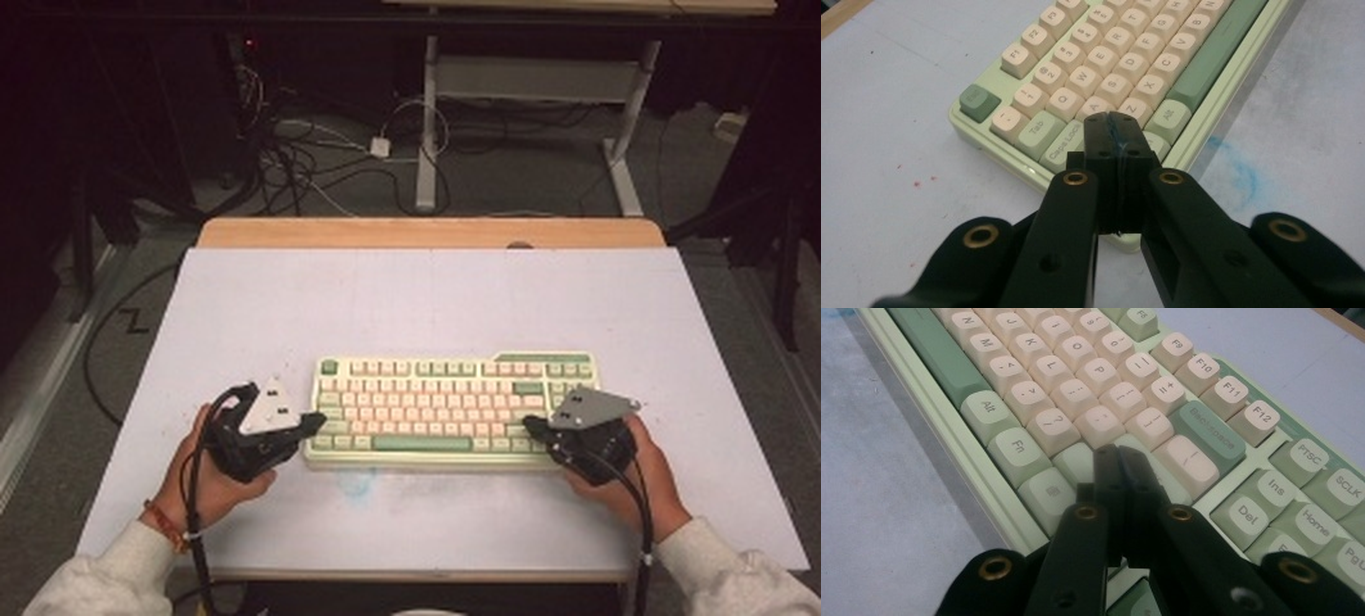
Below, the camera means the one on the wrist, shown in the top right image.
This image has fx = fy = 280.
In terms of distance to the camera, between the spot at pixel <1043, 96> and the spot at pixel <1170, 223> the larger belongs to the spot at pixel <1043, 96>.
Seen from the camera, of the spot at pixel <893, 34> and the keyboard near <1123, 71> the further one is the spot at pixel <893, 34>.
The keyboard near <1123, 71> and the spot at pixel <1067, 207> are twelve centimetres apart.
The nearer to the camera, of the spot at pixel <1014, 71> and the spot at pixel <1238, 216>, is the spot at pixel <1238, 216>.
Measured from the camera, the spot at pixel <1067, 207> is seven centimetres away.
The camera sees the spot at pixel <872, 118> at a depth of twenty-three centimetres.
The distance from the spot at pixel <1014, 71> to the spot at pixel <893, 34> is nineteen centimetres.
